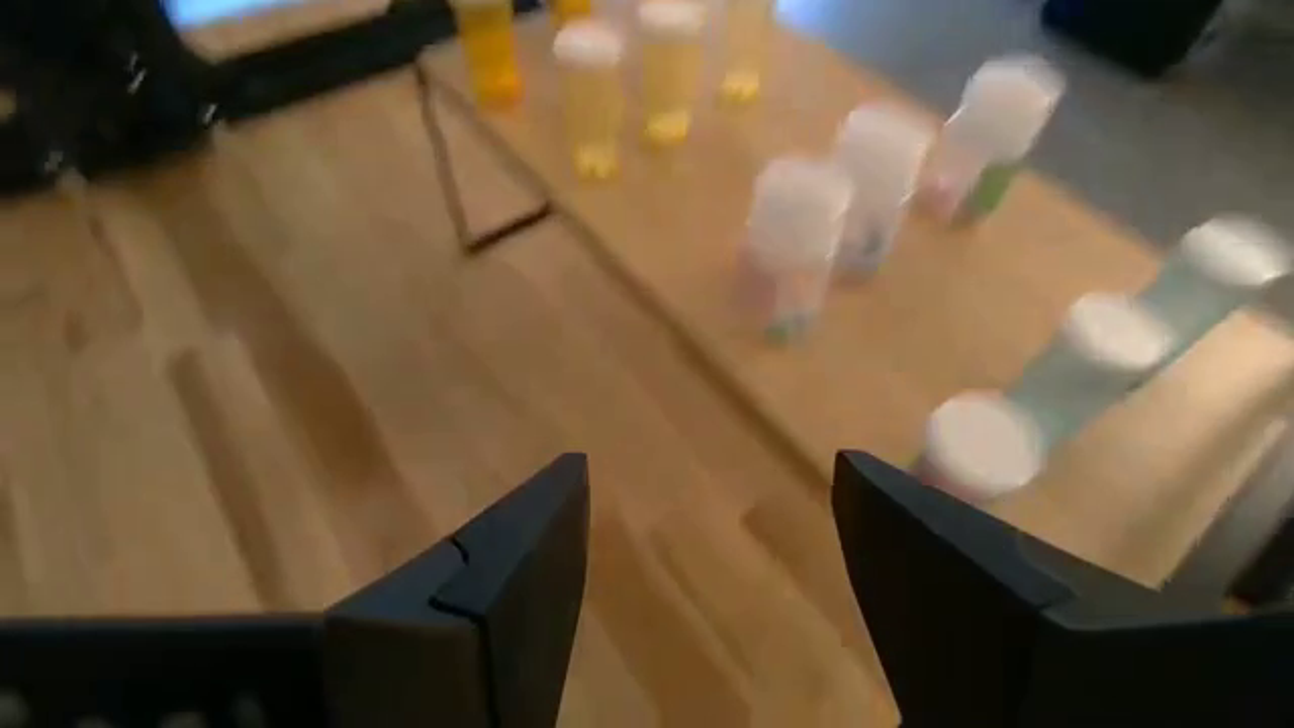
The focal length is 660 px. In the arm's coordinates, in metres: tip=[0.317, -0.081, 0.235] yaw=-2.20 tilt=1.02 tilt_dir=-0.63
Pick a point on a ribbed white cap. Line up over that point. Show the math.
Ribbed white cap: pixel (1117, 334)
Where the gripper would land: below the picture
Offset right in the picture ~ 0.114 m
Offset up in the picture ~ 0.064 m
Picture right, in the arm's axes = (cos(yaw), sin(yaw)) = (cos(-2.20), sin(-2.20)) = (-0.589, -0.808)
Picture up, in the arm's axes = (-sin(yaw), cos(yaw)) = (0.808, -0.589)
Move = offset right * picture right + offset up * picture up = 0.114 * (-0.589, -0.808) + 0.064 * (0.808, -0.589) = (-0.015, -0.130) m
Target = tip + move = (0.317, -0.081) + (-0.015, -0.130) = (0.302, -0.211) m
Distance to move = sqrt((-0.015)**2 + (-0.130)**2) = 0.131 m
Already lined up (within 0.02 m)? 0.131 >= 0.02, so no
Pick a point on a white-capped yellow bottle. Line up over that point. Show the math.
White-capped yellow bottle: pixel (587, 47)
Where the gripper would land: below the picture
Offset right in the picture ~ -0.041 m
Offset up in the picture ~ 0.202 m
Picture right, in the arm's axes = (cos(yaw), sin(yaw)) = (cos(-2.20), sin(-2.20)) = (-0.589, -0.808)
Picture up, in the arm's axes = (-sin(yaw), cos(yaw)) = (0.808, -0.589)
Move = offset right * picture right + offset up * picture up = -0.041 * (-0.589, -0.808) + 0.202 * (0.808, -0.589) = (0.187, -0.086) m
Target = tip + move = (0.317, -0.081) + (0.187, -0.086) = (0.504, -0.167) m
Distance to move = sqrt(0.187**2 + (-0.086)**2) = 0.206 m
Already lined up (within 0.02 m)? 0.206 >= 0.02, so no
